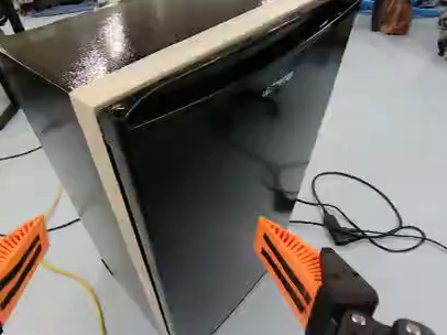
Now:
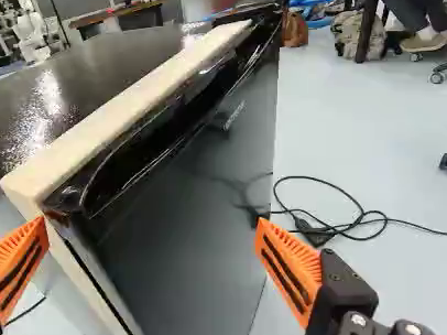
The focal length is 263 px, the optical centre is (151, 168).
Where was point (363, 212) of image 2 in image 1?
[401, 225]
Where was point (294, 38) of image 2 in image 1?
[393, 23]
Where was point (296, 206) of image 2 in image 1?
[330, 202]
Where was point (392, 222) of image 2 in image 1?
[429, 242]
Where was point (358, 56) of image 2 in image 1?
out of view
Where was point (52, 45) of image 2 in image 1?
out of view
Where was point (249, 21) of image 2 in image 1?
out of view
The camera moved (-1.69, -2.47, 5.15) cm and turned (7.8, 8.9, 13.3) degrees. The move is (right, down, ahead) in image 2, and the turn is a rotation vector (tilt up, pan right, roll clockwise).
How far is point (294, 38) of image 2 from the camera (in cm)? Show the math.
In image 1: (393, 23)
Lens distortion: too large to triangulate
Depth ≈ 255.4 cm
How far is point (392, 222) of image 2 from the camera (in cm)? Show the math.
In image 1: (429, 242)
Lens distortion: too large to triangulate
Depth ≈ 94.9 cm
